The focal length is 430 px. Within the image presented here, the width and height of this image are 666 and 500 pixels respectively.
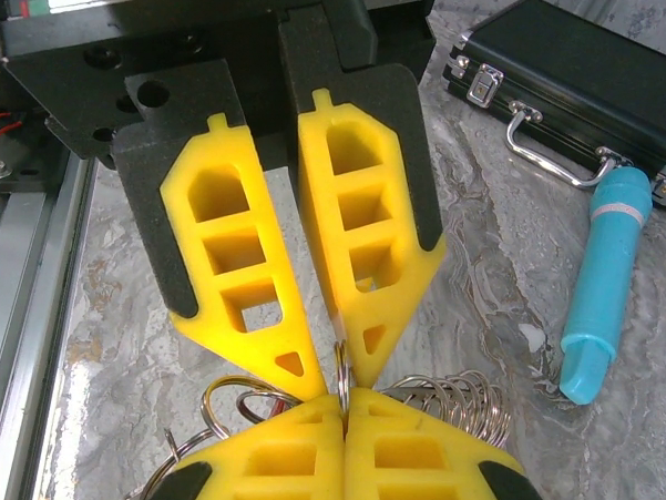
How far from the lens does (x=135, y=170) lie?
83 mm

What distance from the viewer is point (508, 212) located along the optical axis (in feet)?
1.226

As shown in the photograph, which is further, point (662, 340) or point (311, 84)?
point (662, 340)

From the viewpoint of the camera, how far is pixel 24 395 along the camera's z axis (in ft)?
0.732

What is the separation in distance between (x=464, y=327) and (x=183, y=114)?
250 mm

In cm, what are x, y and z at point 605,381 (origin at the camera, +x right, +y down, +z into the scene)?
(18.1, 8.8, 28.2)

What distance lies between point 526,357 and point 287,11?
26.8cm

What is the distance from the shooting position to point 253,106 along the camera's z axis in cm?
11.2

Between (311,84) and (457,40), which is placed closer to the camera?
(311,84)

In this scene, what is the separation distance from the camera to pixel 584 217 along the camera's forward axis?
1.270ft

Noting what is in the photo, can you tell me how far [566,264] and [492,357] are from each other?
0.122 m

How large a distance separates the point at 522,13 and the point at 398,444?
57.0 cm

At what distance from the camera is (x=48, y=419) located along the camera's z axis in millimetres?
217

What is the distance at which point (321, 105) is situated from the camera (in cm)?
8.8

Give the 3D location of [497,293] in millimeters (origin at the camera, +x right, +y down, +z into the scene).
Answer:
(120, 32, 315)

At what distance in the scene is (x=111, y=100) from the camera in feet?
0.310

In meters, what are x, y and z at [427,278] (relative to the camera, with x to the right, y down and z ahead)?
(0.021, 0.006, 0.094)

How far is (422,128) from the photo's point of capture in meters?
0.092

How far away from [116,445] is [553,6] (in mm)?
639

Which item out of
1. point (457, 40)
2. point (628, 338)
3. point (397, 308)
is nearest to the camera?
point (397, 308)

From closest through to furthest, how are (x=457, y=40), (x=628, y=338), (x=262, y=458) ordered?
1. (x=262, y=458)
2. (x=628, y=338)
3. (x=457, y=40)

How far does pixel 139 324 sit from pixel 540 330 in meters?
0.263

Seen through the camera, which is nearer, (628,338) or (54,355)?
(54,355)
